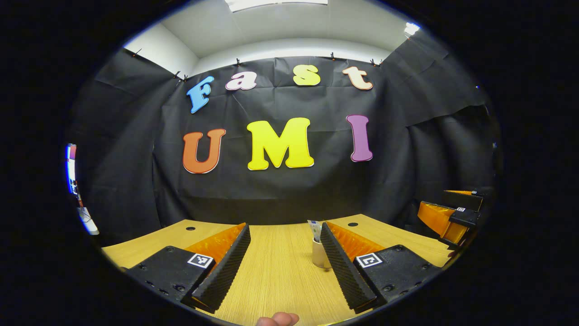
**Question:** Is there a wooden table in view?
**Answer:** yes

